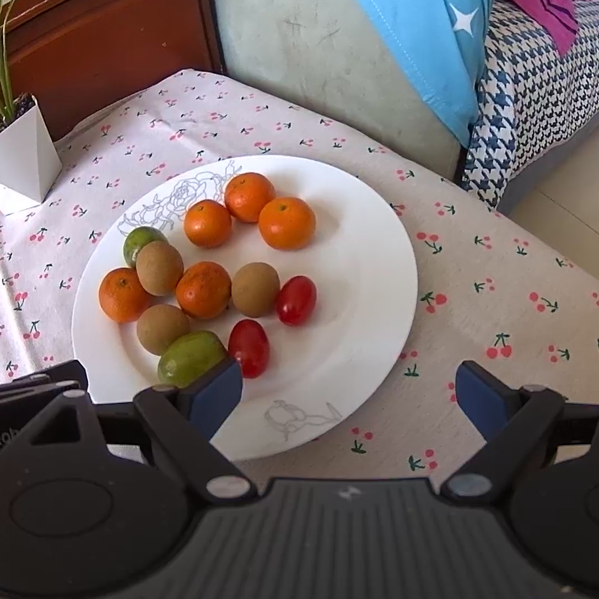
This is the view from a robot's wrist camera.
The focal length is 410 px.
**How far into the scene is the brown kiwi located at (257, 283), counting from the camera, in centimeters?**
20.5 cm

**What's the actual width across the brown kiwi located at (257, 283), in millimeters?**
25 mm

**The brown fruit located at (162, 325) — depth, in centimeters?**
18.8 cm

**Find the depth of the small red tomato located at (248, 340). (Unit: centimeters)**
19.0 cm

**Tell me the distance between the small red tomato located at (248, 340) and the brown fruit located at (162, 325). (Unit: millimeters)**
45 mm

